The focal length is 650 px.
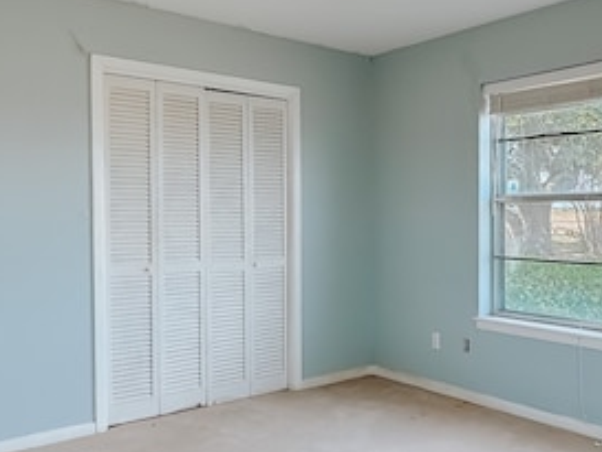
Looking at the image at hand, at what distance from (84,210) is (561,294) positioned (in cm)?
278

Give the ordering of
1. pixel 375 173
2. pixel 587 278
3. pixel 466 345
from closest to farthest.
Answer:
pixel 587 278 → pixel 466 345 → pixel 375 173

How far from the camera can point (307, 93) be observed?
15.4ft

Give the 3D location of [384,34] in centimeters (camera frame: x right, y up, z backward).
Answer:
(59, 129, -438)

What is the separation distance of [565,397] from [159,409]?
8.02 ft

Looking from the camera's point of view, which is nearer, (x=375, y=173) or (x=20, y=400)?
(x=20, y=400)

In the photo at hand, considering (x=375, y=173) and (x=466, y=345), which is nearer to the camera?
(x=466, y=345)

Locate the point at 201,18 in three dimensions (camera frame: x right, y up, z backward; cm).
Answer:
(-58, 128, -424)

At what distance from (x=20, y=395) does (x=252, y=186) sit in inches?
71.9

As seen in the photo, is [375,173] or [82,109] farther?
[375,173]

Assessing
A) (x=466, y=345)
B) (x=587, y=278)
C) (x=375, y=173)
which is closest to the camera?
(x=587, y=278)

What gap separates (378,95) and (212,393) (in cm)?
243

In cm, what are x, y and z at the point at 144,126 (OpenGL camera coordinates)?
(-89, 59, -413)

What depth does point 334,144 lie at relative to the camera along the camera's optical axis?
4822 millimetres

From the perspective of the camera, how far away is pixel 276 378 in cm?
468

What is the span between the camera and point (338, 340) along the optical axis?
4852 mm

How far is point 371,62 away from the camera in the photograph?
4.98 m

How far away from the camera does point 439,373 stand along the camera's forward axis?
4415mm

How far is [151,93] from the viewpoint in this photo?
4.15 m

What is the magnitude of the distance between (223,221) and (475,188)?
1.66 m

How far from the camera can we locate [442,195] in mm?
4355

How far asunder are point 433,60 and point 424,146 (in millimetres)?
590

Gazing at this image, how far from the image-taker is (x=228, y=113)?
4.43 m
